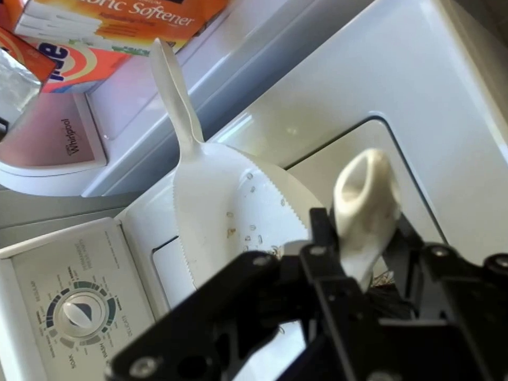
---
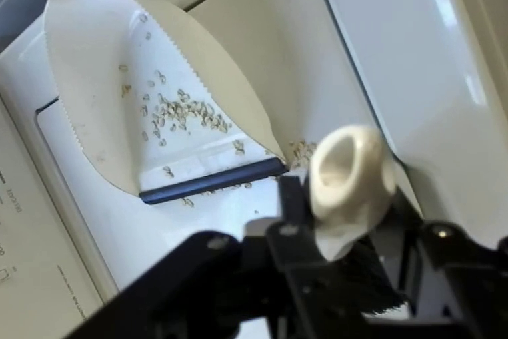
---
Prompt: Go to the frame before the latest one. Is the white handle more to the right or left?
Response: left

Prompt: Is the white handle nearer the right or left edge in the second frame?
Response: right

